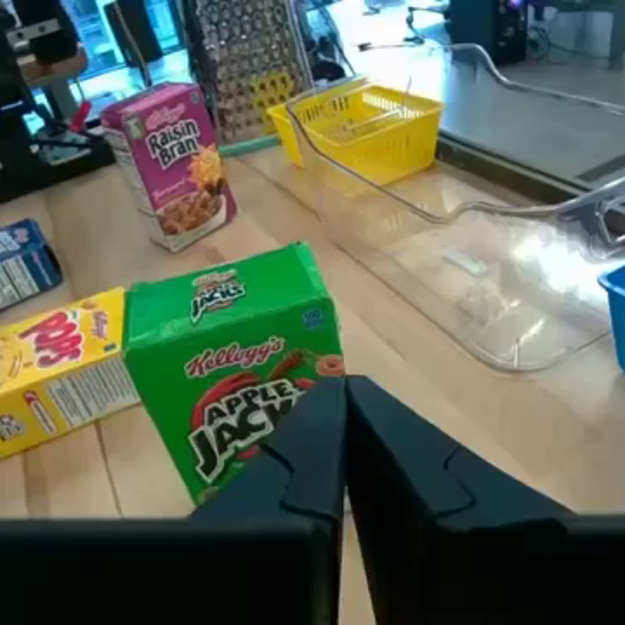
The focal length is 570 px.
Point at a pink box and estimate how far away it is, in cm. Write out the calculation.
Location: (157, 127)
Opposite edges: (144, 93), (204, 235)
Size in pixels = √((204 − 144)² + (235 − 93)²) = 154 px
Real size ≈ 12.6 cm
Distance from the camera = focal length × real size / size in pixels = 570 × 12.6 / 154 = 46.6 cm
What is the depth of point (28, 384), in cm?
31.6
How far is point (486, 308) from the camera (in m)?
0.356
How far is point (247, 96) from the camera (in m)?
0.638
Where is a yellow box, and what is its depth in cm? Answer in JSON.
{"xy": [30, 381], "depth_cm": 31.7}
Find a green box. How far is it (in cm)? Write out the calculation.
Location: (230, 328)
Opposite edges: (145, 402), (336, 319)
Size in pixels = √((336 − 145)² + (402 − 319)²) = 208 px
Real size ≈ 7.3 cm
Distance from the camera = focal length × real size / size in pixels = 570 × 7.3 / 208 = 20.0 cm
